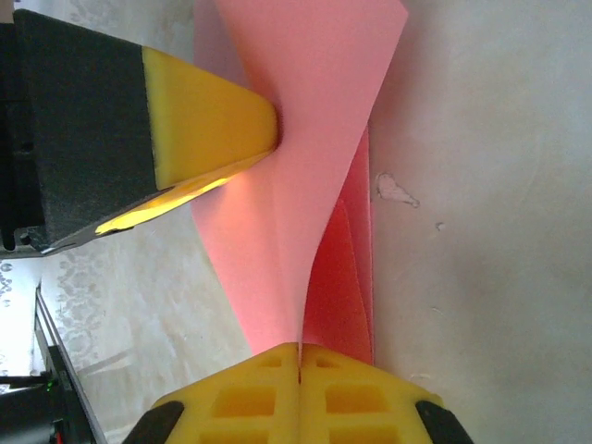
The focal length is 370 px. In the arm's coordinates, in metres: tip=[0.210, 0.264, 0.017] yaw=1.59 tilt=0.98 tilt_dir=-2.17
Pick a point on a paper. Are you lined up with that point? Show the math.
Paper: pixel (315, 55)
Spot straight below the gripper: (324, 356)
Offset right in the image ≈ 0.001 m
Offset up in the image ≈ 0.083 m
Image right, in the arm's axes = (cos(yaw), sin(yaw)) = (cos(1.59), sin(1.59)) = (-0.019, 1.000)
Image up, in the arm's axes = (-sin(yaw), cos(yaw)) = (-1.000, -0.019)
Move = offset right × image right + offset up × image up = 0.001 × (-0.019, 1.000) + 0.083 × (-1.000, -0.019) = (-0.083, -0.001) m
Goal = tip + move = (0.210, 0.264) + (-0.083, -0.001) = (0.127, 0.263) m
Length of the move = √((-0.083)² + (-0.001)²) = 0.083 m
Lined up (within 0.02 m)? 0.083 ≥ 0.02, so no
